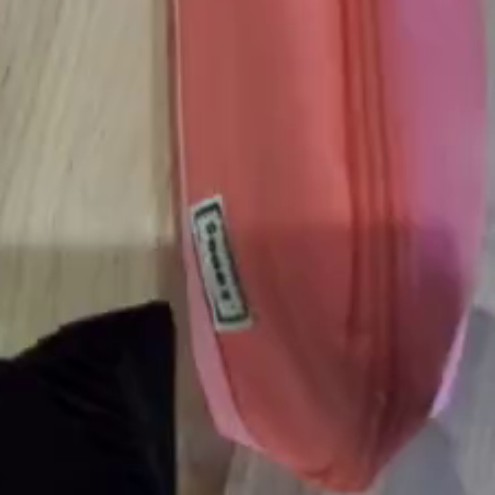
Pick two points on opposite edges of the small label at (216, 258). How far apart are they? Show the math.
Actual span ≈ 3.6 cm
Edge pixels: (202, 200), (234, 328)
Span in the image = √((234 - 202)² + (328 - 200)²) = 132 px
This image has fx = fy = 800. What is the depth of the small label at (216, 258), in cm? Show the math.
Depth = focal length × actual span / span in the image = 800 × 3.6 / 132 = 21.8 cm
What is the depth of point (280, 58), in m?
0.192
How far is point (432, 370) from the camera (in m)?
0.184
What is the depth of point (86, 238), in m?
0.263
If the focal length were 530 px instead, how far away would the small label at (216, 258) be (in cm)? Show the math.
Depth = focal length × actual span / span in the image = 530 × 3.6 / 132 = 14.5 cm
